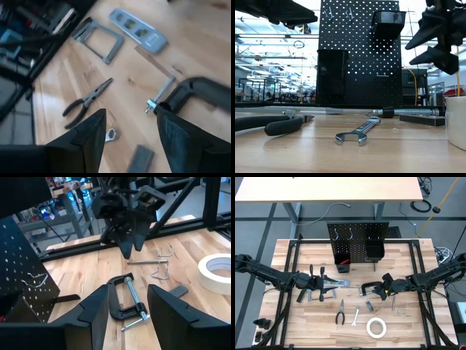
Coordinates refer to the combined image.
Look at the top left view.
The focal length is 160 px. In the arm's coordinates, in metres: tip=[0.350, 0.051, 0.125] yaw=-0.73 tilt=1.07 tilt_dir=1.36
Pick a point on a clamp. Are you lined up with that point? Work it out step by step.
Clamp: pixel (213, 96)
Going straight down, the gripper lands at: (196, 139)
Offset right in the picture ≈ 0.034 m
Offset up in the picture ≈ 0.046 m
Picture right, in the arm's axes = (cos(yaw), sin(yaw)) = (cos(-0.73), sin(-0.73)) = (0.745, -0.667)
Picture up, in the arm's axes = (-sin(yaw), cos(yaw)) = (0.667, 0.745)
Move = offset right × picture right + offset up × picture up = 0.034 × (0.745, -0.667) + 0.046 × (0.667, 0.745) = (0.056, 0.012) m
Target = tip + move = (0.350, 0.051) + (0.056, 0.012) = (0.406, 0.063) m
Distance to move = √(0.056² + 0.012²) = 0.057 m
Lined up (within 0.02 m)? 0.057 ≥ 0.02, so no
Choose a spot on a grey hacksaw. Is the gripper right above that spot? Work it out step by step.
Grey hacksaw: pixel (100, 41)
Going straight down, the gripper lands at: (196, 139)
Offset right in the picture ≈ -0.182 m
Offset up in the picture ≈ 0.280 m
Picture right, in the arm's axes = (cos(yaw), sin(yaw)) = (cos(-0.73), sin(-0.73)) = (0.745, -0.667)
Picture up, in the arm's axes = (-sin(yaw), cos(yaw)) = (0.667, 0.745)
Move = offset right × picture right + offset up × picture up = -0.182 × (0.745, -0.667) + 0.280 × (0.667, 0.745) = (0.051, 0.330) m
Target = tip + move = (0.350, 0.051) + (0.051, 0.330) = (0.401, 0.381) m
Distance to move = √(0.051² + 0.330²) = 0.334 m
Lined up (within 0.02 m)? 0.334 ≥ 0.02, so no
